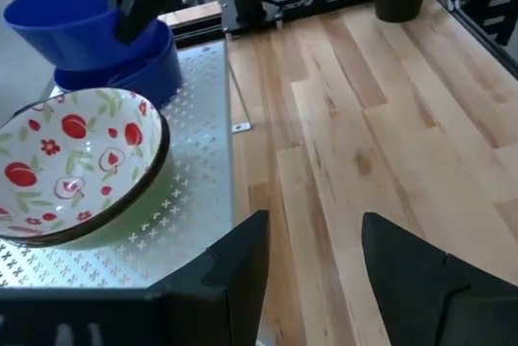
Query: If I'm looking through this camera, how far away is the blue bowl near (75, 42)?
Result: About 9.8 in from the camera.
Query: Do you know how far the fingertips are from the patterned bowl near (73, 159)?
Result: Around 8.9 in, I'd say.
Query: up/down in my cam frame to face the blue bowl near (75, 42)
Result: Shift up, then it points at the blue bowl near (75, 42).
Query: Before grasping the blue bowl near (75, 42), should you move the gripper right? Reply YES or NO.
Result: NO.
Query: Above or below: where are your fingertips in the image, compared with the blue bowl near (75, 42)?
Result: The fingertips appear below the blue bowl near (75, 42) in the image.
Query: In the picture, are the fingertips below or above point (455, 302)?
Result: In the picture, the fingertips are above point (455, 302).
